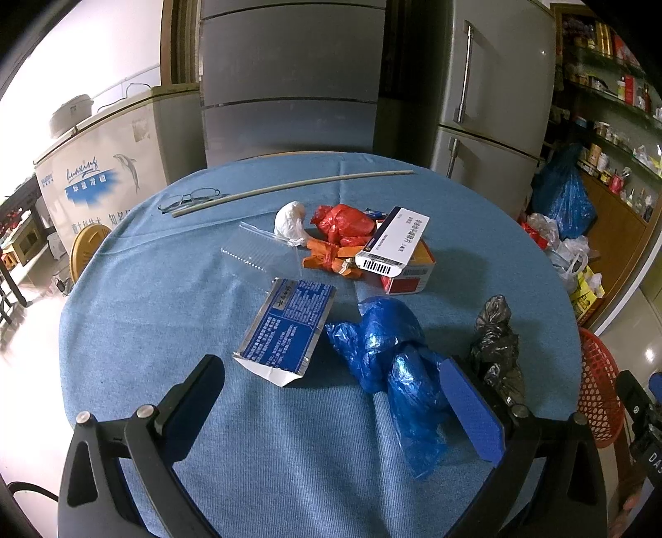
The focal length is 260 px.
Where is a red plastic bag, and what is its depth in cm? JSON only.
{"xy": [341, 221], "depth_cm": 31.2}
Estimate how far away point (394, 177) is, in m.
0.591
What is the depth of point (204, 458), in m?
0.153
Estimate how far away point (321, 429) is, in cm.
18.3
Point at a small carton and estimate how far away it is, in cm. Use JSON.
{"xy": [414, 275], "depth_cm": 27.6}
